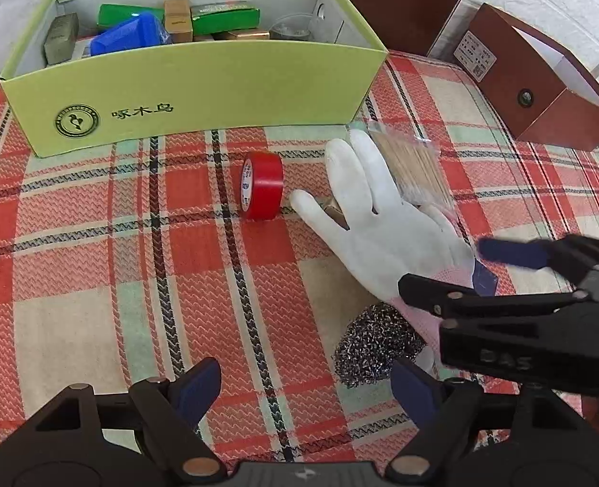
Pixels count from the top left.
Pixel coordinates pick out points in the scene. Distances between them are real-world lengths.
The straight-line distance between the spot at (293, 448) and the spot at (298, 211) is 15 centimeters.
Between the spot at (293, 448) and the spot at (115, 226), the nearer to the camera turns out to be the spot at (293, 448).
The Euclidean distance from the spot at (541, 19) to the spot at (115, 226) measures 66 centimeters.
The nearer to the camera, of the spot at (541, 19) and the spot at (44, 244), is the spot at (44, 244).
